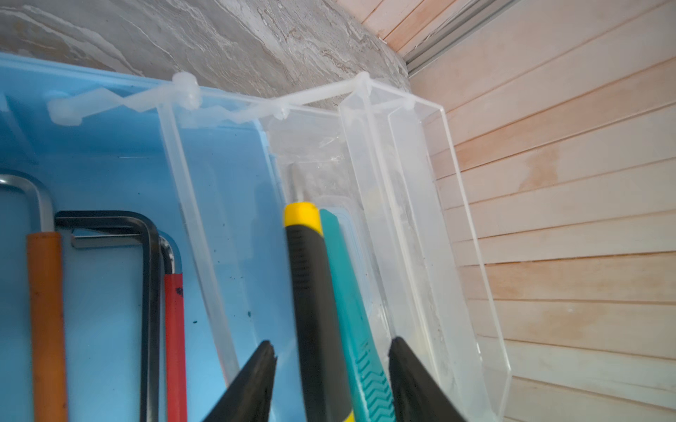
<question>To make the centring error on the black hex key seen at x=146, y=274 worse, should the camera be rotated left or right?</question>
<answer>right</answer>
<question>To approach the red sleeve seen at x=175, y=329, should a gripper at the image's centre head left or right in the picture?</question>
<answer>left</answer>
